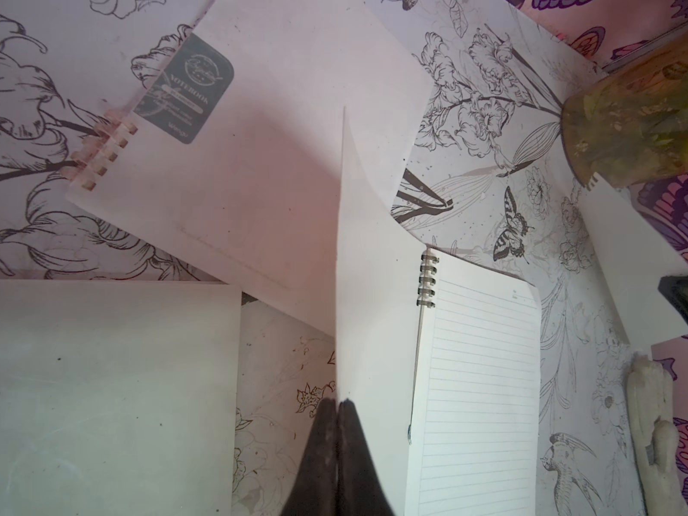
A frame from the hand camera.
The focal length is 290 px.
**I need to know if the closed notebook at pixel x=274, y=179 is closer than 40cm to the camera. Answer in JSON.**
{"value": true}

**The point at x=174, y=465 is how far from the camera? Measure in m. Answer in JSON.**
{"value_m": 0.164}

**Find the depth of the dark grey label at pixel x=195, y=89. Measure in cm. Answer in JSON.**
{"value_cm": 17.9}

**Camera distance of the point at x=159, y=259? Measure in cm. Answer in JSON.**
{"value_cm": 16.9}

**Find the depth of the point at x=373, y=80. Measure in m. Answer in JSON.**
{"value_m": 0.253}

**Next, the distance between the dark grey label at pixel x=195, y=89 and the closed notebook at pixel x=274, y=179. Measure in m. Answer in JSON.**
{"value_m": 0.070}

